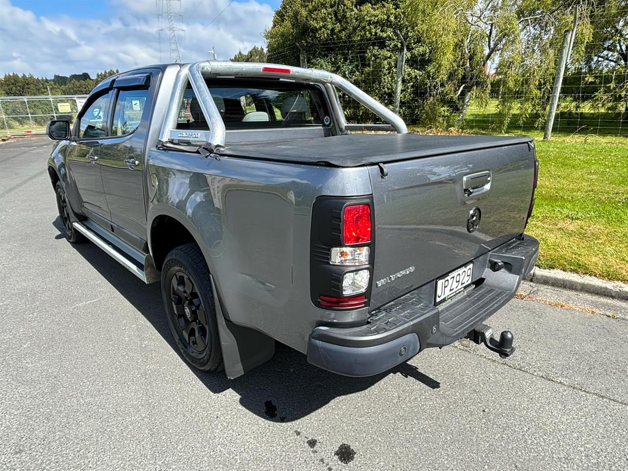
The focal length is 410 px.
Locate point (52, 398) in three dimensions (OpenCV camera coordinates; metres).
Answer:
(-1.67, 1.04, 2.62)

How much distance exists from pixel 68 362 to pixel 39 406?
483mm

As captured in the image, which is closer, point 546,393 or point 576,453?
point 576,453

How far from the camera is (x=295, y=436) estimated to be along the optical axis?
2293mm

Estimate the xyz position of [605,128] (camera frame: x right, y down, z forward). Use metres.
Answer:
(9.47, -3.49, 13.37)

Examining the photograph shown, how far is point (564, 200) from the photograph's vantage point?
19.5ft

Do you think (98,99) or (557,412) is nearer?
(557,412)

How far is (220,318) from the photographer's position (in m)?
2.39

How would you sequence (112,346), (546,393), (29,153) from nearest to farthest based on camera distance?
1. (546,393)
2. (112,346)
3. (29,153)

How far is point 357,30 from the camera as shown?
1830 cm

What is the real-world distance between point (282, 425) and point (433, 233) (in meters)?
1.39

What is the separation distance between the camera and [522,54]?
1172 centimetres

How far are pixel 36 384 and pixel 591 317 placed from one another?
13.9 ft

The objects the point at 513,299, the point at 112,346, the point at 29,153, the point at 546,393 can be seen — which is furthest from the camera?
the point at 29,153

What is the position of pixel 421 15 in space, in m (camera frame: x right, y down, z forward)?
(3.41, -6.98, 13.06)

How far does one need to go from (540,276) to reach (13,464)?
4258 mm

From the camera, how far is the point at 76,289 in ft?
13.9

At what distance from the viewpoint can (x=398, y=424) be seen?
7.72 feet

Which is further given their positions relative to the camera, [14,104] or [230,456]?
[14,104]

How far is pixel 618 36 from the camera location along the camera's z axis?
1307 cm

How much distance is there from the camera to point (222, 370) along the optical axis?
2830 mm

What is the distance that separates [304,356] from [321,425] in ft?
2.47

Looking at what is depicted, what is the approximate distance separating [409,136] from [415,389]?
202 cm
